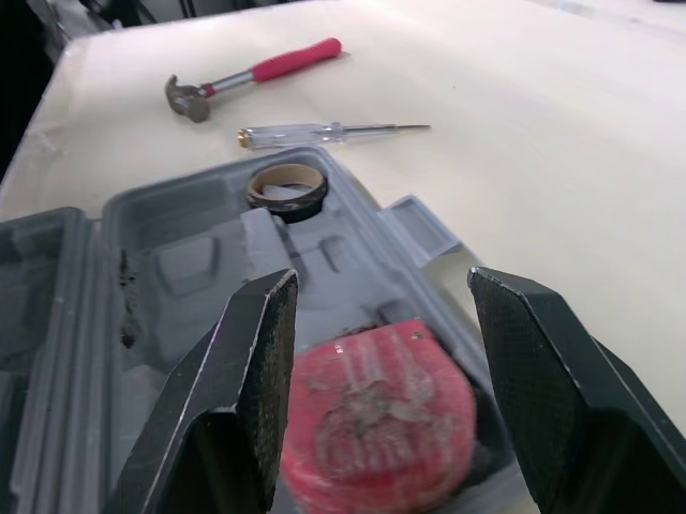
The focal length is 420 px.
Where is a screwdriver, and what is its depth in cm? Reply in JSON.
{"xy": [332, 131], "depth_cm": 28.1}
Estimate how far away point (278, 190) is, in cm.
21.6
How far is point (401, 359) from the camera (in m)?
0.13
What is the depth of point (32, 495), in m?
0.12
